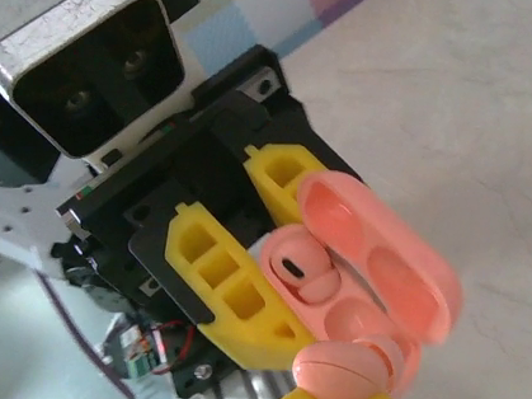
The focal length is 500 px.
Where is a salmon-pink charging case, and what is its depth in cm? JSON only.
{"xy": [384, 257], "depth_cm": 13.1}
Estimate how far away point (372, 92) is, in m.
0.556
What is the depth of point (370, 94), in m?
0.556
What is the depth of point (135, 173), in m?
0.163
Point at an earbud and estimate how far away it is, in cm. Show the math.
Position in the image: (302, 266)
Opposite edges: (282, 242), (333, 294)
Apparent size = √((333 - 282)² + (294 - 242)²) = 73 px
Physical size ≈ 2.1 cm
Depth = focal length · physical size / apparent size = 500 · 2.1 / 73 = 14.4 cm
